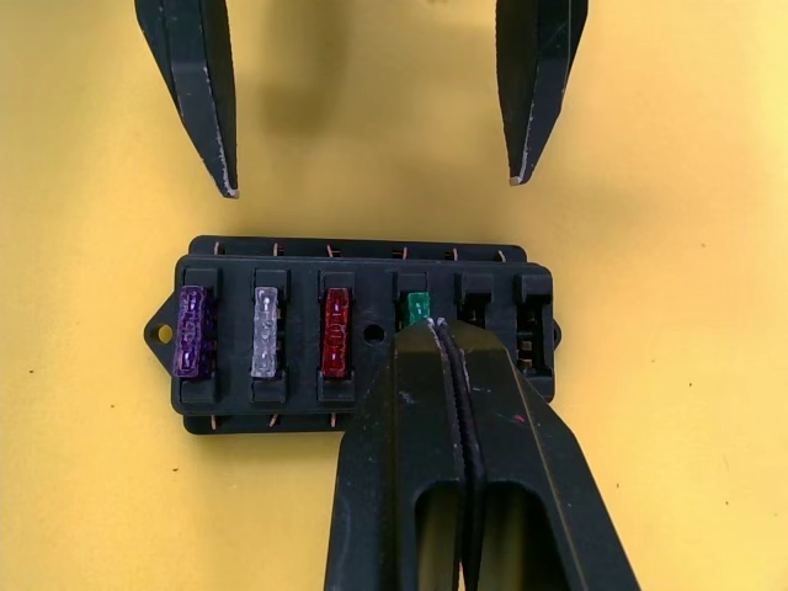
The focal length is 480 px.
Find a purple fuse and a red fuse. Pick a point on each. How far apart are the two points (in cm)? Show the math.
Purple fuse: pixel (192, 363), depth ~ 10.0 cm
Red fuse: pixel (337, 296), depth ~ 11.0 cm
Gap across the image ~ 3.3 cm
Depth gap = 11.0 - 10.0 = 1.0 cm
Distance = sqrt(gap across the image**2 + depth gap**2) = sqrt(3.3**2 + 1.0**2) = 3.4 cm
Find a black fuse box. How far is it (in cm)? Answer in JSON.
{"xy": [485, 286], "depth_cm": 11.6}
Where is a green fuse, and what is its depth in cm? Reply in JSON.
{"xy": [420, 298], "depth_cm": 11.3}
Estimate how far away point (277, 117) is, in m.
0.144
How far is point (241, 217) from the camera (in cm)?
13.6
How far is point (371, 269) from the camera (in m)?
0.115
